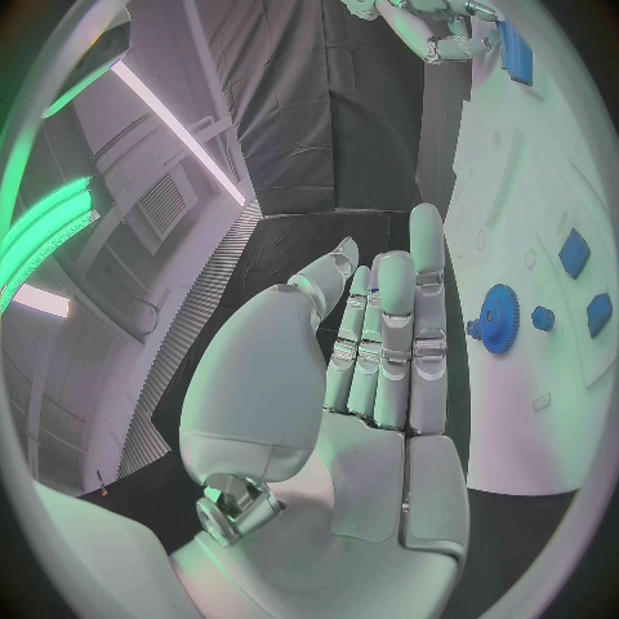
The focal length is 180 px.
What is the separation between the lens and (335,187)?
1298 millimetres

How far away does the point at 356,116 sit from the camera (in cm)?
84.0

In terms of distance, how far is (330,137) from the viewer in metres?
1.000

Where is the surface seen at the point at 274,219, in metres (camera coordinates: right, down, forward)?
(-0.379, -0.709, 1.602)

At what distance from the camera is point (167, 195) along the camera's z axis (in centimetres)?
126.1

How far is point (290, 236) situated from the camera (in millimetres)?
1423

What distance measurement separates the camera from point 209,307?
1.252 meters

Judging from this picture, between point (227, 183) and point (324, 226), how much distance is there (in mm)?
1069

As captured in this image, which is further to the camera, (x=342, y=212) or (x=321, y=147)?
(x=342, y=212)

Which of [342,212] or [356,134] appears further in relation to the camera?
[342,212]

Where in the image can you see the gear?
(497, 314)

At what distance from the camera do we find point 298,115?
899mm

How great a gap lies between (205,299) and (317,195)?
1163 mm

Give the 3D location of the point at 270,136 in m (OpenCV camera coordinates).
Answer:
(-0.327, -1.066, 1.068)

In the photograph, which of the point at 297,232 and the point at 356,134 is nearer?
the point at 356,134

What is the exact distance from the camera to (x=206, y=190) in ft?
5.299

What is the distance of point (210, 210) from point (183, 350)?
1259mm

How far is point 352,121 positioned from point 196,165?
1.719m
